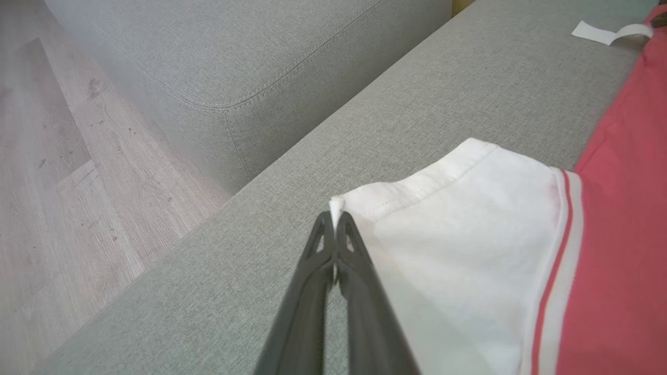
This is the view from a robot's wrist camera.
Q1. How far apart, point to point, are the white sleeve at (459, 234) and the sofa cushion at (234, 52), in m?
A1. 0.340 m

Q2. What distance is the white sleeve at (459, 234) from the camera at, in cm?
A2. 15.1 cm.

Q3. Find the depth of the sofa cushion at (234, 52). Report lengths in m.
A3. Close to 0.324 m.

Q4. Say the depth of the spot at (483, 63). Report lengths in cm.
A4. It's 23.4 cm away.

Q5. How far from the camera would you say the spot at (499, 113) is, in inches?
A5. Looks like 7.8 in.

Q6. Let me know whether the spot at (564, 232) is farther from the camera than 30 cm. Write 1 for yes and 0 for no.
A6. 0

